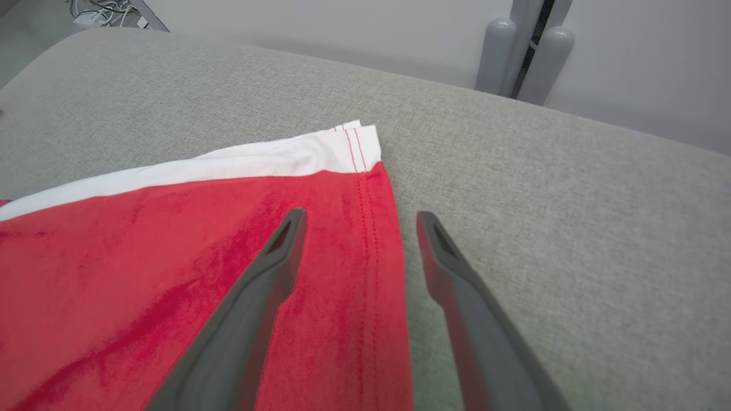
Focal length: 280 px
**Is it the case that the spot at pixel <537, 279> is closer to the camera than the spot at pixel <573, 36>?
A) No
B) Yes**
B

**From the camera's point of view, is the spot at pixel <130, 269> more than 200 millimetres away?
A) Yes
B) No**
B

**If I'm looking through this camera, how far away is the spot at pixel <647, 365>?
A) 101 millimetres
B) 163 millimetres
C) 264 millimetres
D) 62 millimetres**
A

**What depth would a depth sensor at the camera report for the spot at pixel <569, 20>?
A) 326 millimetres
B) 911 millimetres
C) 545 millimetres**
A

**Find the depth of the spot at pixel <457, 29>.
A) 403 millimetres
B) 203 millimetres**
A

